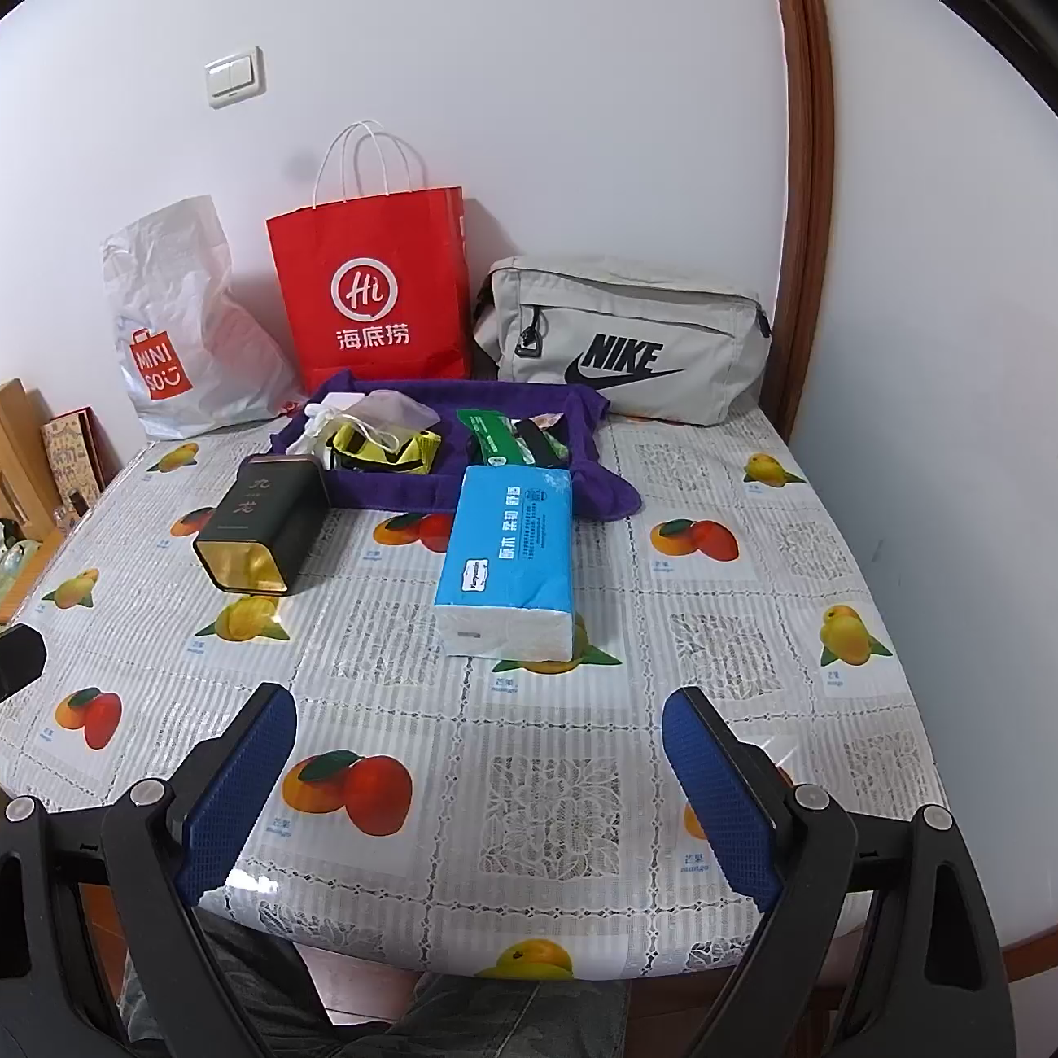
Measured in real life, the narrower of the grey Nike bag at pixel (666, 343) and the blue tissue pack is the blue tissue pack.
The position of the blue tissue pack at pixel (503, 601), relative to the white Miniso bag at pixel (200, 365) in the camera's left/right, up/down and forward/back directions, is 36.3 centimetres right, 26.3 centimetres down and 21.6 centimetres back.
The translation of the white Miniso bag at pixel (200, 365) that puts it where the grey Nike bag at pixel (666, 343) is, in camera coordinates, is 56.6 centimetres right, 1.0 centimetres up and 0.4 centimetres back.
